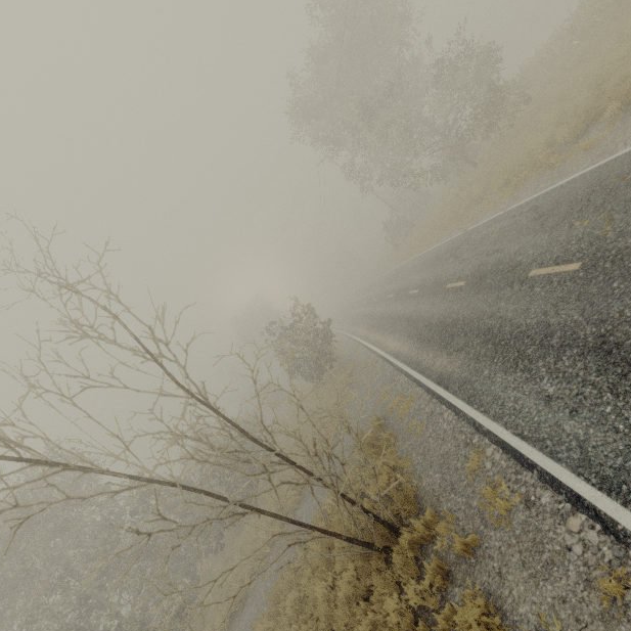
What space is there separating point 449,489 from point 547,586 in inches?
97.6

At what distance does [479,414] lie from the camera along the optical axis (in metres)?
6.74

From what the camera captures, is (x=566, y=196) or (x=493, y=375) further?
(x=566, y=196)

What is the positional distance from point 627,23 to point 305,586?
24240 mm

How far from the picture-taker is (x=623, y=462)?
3.86m

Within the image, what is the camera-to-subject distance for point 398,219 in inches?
1371

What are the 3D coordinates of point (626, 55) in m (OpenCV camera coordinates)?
(11.14, -9.28, 11.92)

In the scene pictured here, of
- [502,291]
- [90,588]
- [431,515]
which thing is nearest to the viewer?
[431,515]

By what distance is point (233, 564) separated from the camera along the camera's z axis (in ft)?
53.5

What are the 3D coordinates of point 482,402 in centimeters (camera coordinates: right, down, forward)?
(349, 182, 687)

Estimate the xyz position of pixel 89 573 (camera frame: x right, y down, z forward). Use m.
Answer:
(-10.17, 11.63, 14.55)

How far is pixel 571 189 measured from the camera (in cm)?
908

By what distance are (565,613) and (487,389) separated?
3.85m

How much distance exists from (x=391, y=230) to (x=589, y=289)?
3000cm

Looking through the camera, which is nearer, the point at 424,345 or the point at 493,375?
the point at 493,375

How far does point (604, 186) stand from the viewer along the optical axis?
767 centimetres

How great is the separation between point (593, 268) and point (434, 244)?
1569 centimetres

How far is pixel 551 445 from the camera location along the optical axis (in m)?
4.84

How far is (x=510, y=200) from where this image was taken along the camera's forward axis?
13.5 metres

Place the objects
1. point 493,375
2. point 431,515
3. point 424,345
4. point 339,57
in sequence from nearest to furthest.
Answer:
point 431,515 → point 493,375 → point 424,345 → point 339,57

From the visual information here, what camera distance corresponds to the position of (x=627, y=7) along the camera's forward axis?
1499 centimetres
